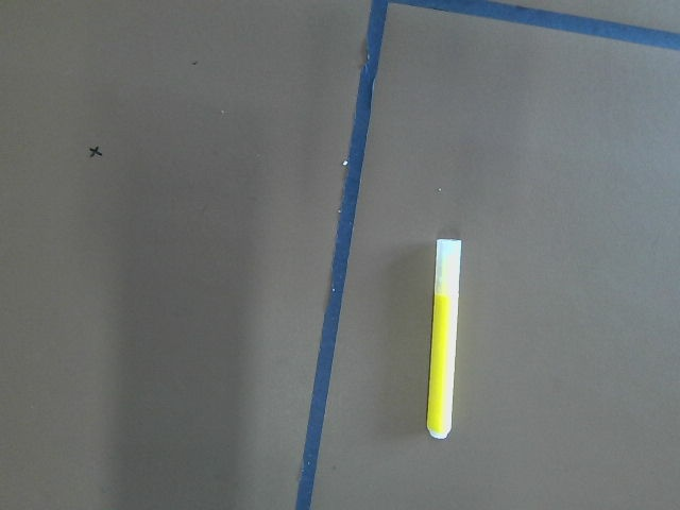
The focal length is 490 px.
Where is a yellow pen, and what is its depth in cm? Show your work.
Position in the image: (447, 270)
Opposite edges: (438, 438), (449, 240)
Span in the image = √((449 − 438)² + (438 − 240)²) = 198 px
Real span ≈ 13.2 cm
Depth = focal length × real span / span in the image = 490 × 13.2 / 198 = 32.7 cm
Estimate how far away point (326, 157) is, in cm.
31.4
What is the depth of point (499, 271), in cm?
32.3
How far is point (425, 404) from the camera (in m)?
0.33
